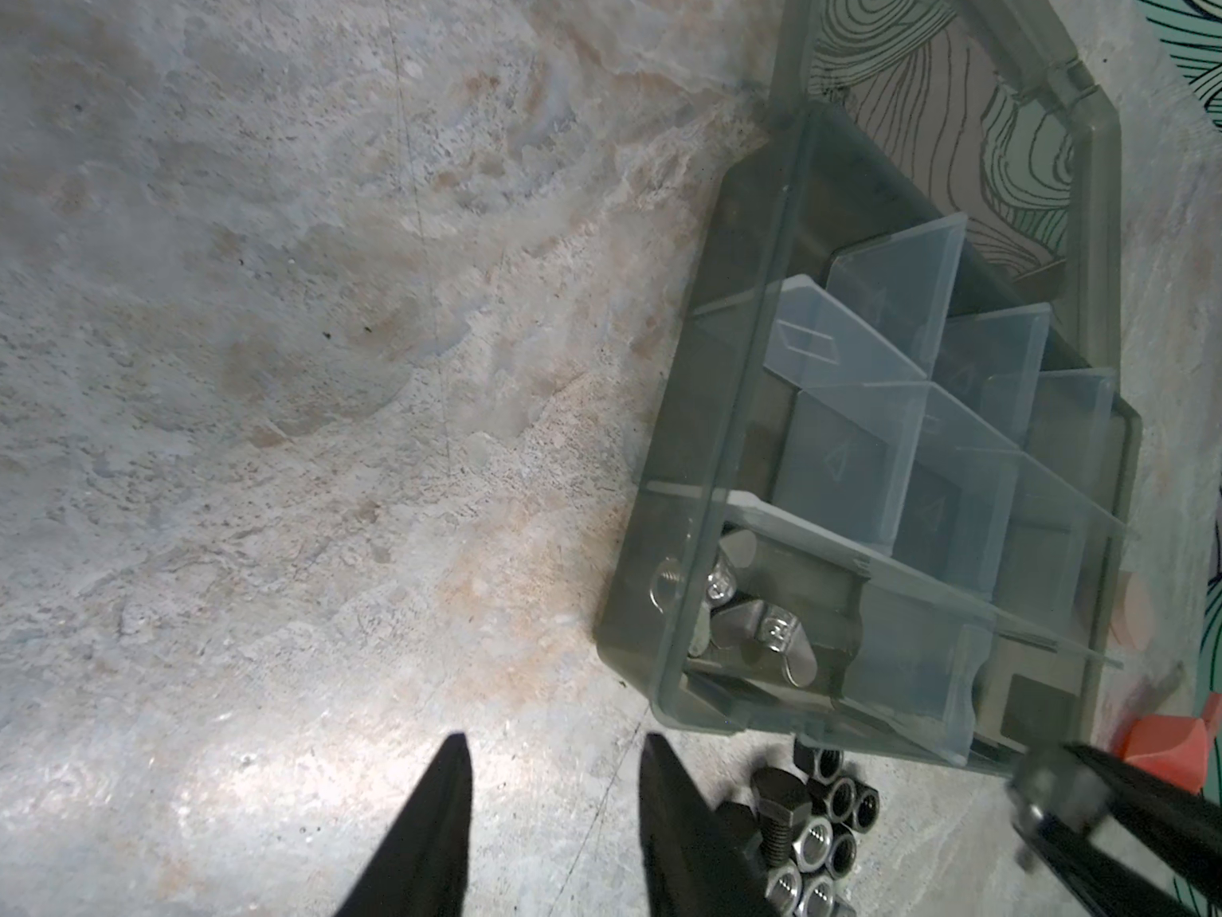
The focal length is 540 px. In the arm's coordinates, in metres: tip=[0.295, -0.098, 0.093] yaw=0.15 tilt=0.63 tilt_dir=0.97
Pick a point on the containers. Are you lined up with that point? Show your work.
Containers: pixel (961, 491)
Where the gripper would land, going straight down: (426, 617)
Error right in the image ~ 0.228 m
Error up in the image ~ 0.030 m
Image right, in the arm's axes = (cos(yaw), sin(yaw)) = (cos(0.15), sin(0.15)) = (0.989, 0.149)
Image up, in the arm's axes = (-sin(yaw), cos(yaw)) = (-0.149, 0.989)
Move = error right * image right + error up * image up = 0.228 * (0.989, 0.149) + 0.030 * (-0.149, 0.989) = (0.221, 0.064) m
New position = tip + move = (0.295, -0.098) + (0.221, 0.064) = (0.516, -0.034) m
Distance to move = sqrt(0.221**2 + 0.064**2) = 0.230 m
Lined up (within 0.02 m)? 0.230 >= 0.02, so no
